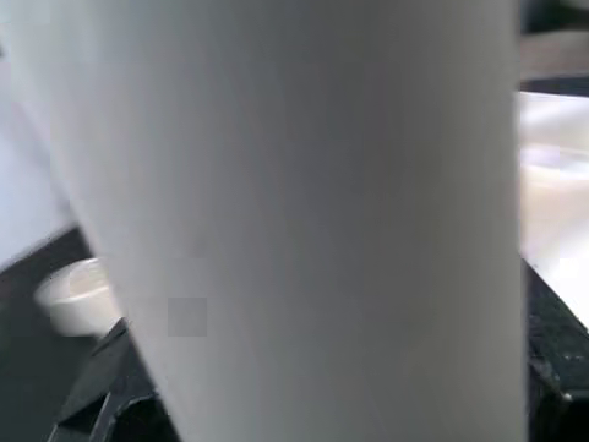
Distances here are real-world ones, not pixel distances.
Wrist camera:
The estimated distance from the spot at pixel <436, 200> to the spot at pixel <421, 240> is 5 millimeters.
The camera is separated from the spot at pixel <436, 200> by 51 millimeters.
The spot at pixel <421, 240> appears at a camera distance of 53 millimeters.
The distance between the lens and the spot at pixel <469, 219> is 53 millimeters.
